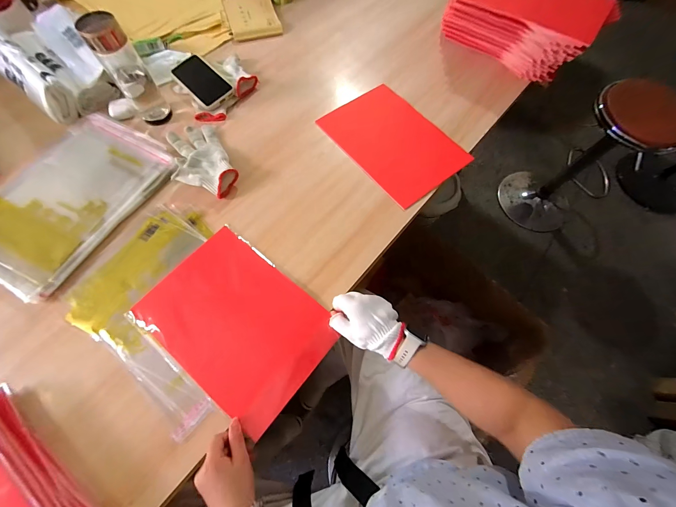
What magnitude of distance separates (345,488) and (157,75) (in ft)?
3.027

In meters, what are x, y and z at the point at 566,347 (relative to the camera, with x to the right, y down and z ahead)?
(0.987, 0.404, 1.229)

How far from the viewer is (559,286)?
1182 millimetres

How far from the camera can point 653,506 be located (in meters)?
0.170

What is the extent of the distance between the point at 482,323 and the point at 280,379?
754 mm

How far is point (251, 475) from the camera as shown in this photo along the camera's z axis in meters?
0.374

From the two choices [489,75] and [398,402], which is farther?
[489,75]

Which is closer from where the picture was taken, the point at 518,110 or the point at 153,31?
the point at 153,31

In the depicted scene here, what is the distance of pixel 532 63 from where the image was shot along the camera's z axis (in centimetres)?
66.3

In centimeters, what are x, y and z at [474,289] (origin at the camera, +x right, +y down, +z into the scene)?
(41.2, 10.7, 86.1)

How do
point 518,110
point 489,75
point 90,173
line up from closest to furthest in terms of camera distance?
point 90,173 < point 489,75 < point 518,110

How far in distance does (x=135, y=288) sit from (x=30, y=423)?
21.4 centimetres

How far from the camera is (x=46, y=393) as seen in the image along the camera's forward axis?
420 mm

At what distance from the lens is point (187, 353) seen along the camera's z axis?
0.450 metres

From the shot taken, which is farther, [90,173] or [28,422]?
[90,173]

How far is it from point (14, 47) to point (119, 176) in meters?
0.387

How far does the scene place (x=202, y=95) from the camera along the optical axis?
645 millimetres

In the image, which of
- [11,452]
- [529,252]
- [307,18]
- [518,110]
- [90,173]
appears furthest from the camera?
[518,110]

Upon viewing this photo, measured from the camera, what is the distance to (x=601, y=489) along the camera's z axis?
18.7cm

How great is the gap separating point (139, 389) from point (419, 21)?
3.525 feet

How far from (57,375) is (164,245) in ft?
0.790

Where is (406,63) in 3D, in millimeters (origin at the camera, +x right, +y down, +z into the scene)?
(175, -486, 729)

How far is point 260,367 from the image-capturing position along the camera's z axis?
0.448m
